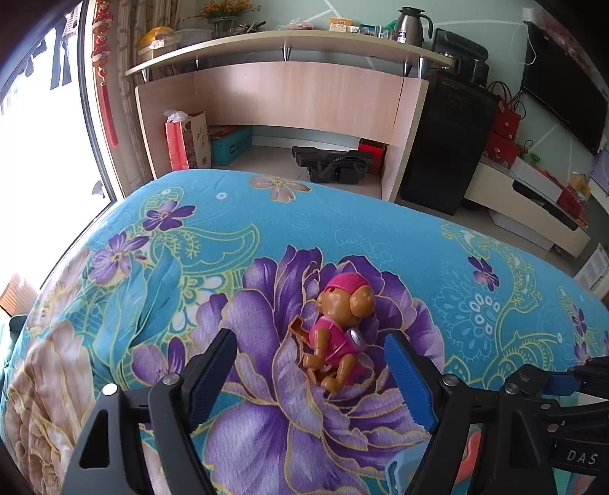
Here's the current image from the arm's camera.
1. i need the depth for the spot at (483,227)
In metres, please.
~1.059 metres.
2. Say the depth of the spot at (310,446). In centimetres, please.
~11.1 centimetres.
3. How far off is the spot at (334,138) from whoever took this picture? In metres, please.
~1.267 metres.
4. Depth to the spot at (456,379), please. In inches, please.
~2.7 inches.
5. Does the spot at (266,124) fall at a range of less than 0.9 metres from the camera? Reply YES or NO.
NO.
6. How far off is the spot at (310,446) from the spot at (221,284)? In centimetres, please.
~13.7 centimetres.
